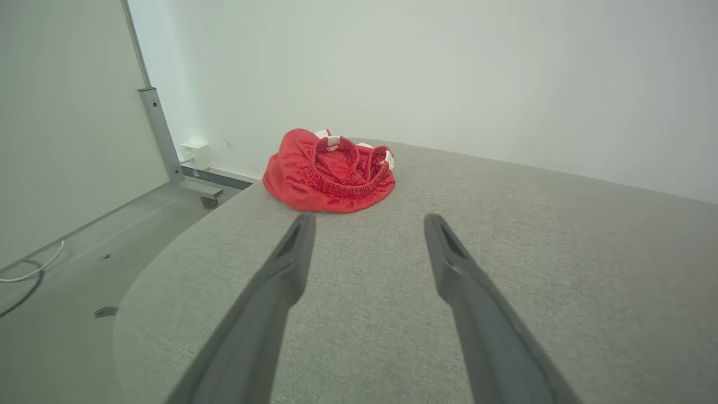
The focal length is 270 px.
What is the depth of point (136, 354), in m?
0.199
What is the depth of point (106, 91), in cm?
69.9
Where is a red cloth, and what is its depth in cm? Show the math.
Pixel: (327, 175)
Endpoints: (268, 163), (392, 187)
Apparent size = √((392 - 268)² + (187 - 163)²) = 126 px
True size ≈ 16.9 cm
Depth = focal length × true size / apparent size = 270 × 16.9 / 126 = 36.2 cm
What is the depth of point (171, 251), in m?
0.287
